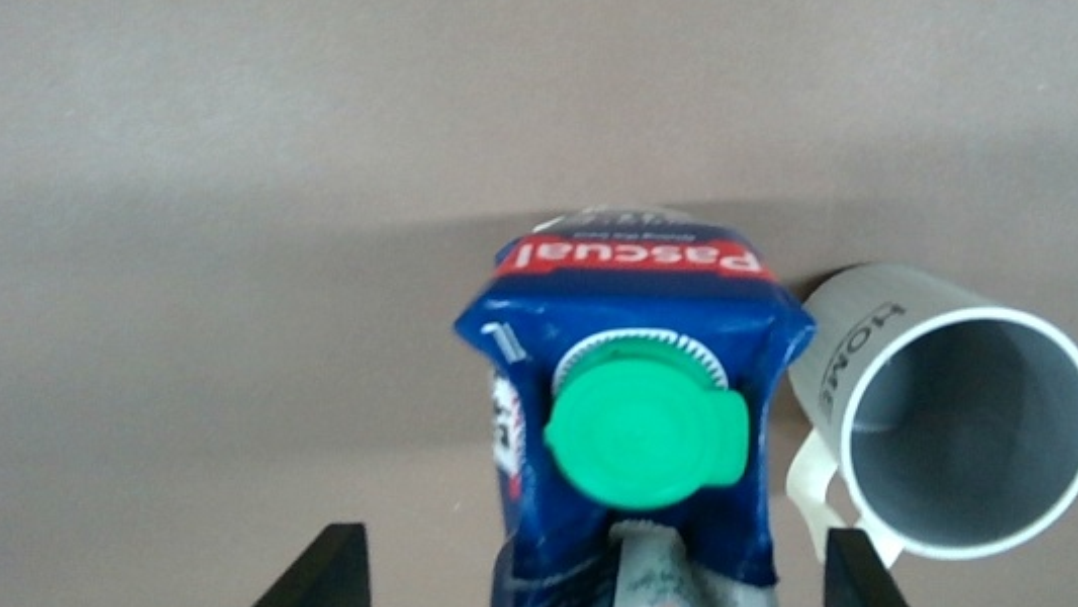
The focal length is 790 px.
I'm curious how wide the green cap is. I need it in mm.
=> 34
Which is farther away in this picture, the cup or the green cap?
=> cup
